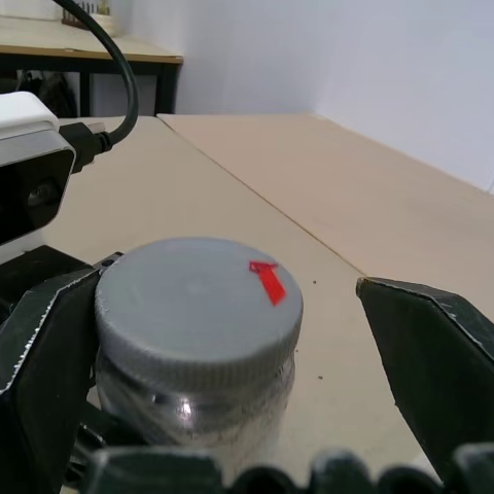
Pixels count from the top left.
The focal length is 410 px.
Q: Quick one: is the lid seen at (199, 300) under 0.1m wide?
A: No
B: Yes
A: B
